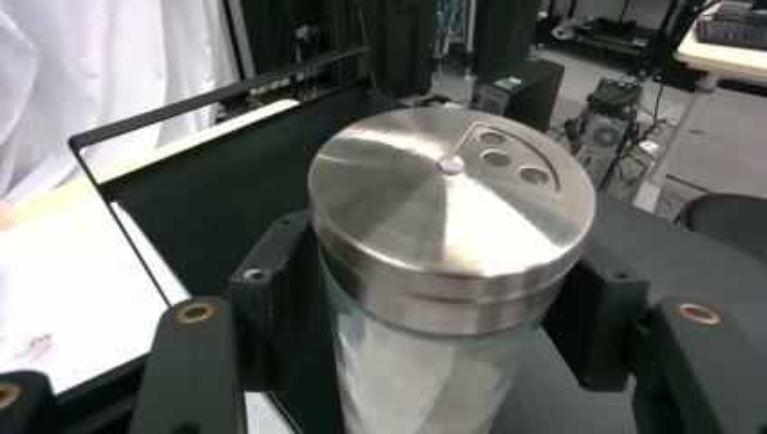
the steel lid, width approx. 1.5 inches
